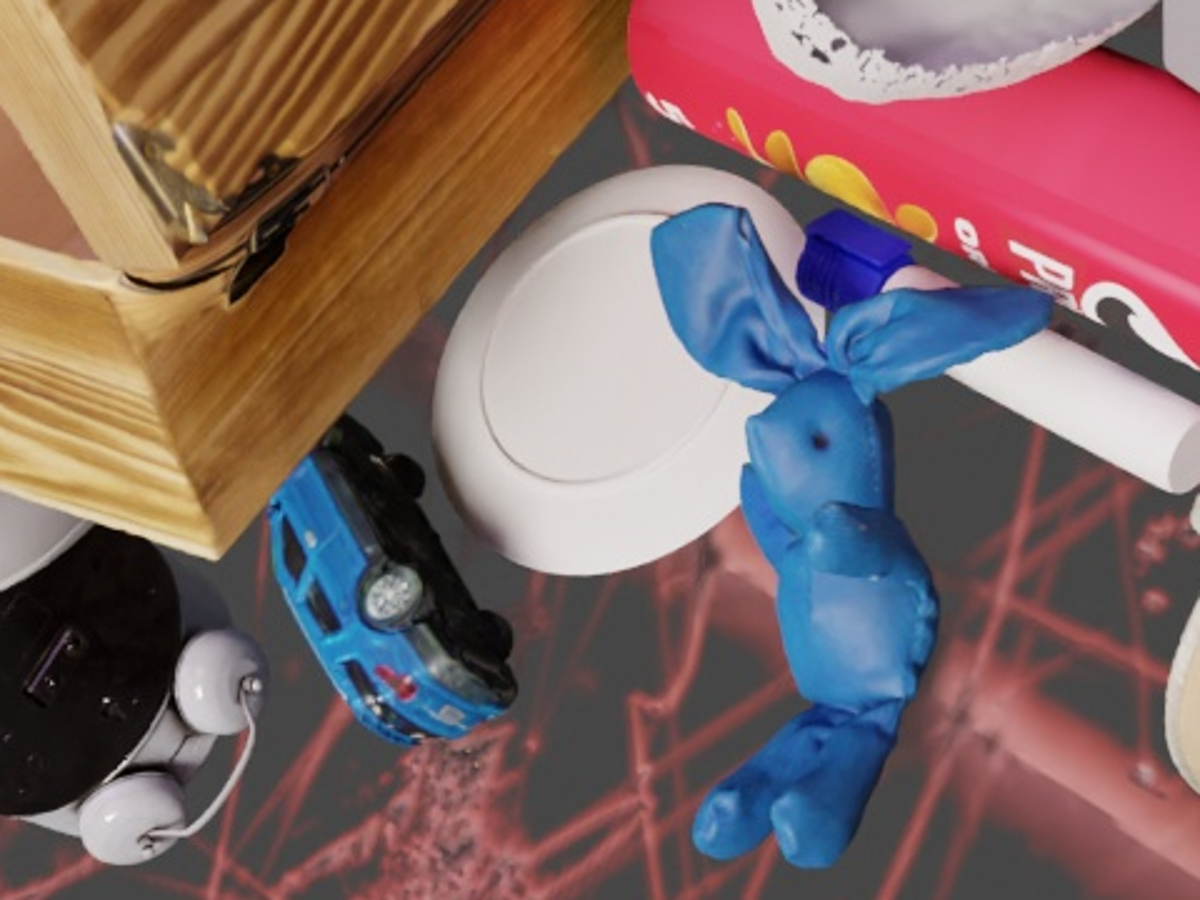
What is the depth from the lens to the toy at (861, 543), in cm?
58.7
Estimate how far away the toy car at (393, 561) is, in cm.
66.5
